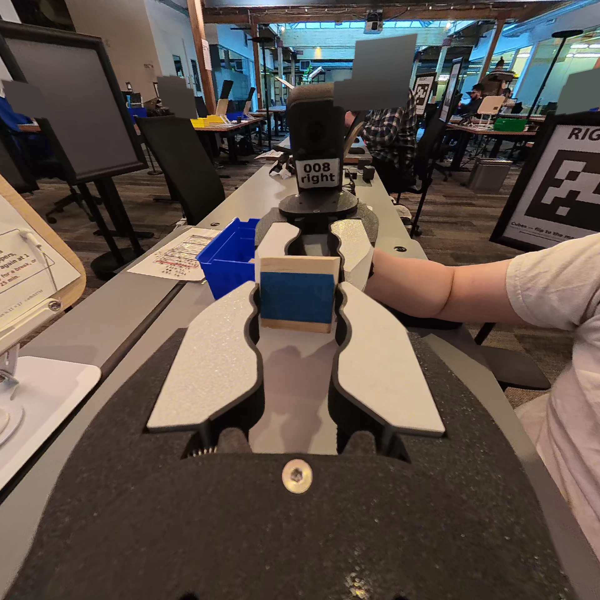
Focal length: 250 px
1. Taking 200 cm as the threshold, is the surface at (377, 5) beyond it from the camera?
Yes.
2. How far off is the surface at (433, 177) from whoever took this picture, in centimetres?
420.9 cm, roughly.
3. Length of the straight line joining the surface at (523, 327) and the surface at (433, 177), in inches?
roughly 141.3 in
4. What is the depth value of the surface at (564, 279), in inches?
The camera is 11.8 in from the surface at (564, 279).
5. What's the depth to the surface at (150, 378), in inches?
The depth is 2.9 in.
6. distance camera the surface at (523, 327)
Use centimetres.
I'd estimate 152.3 cm.
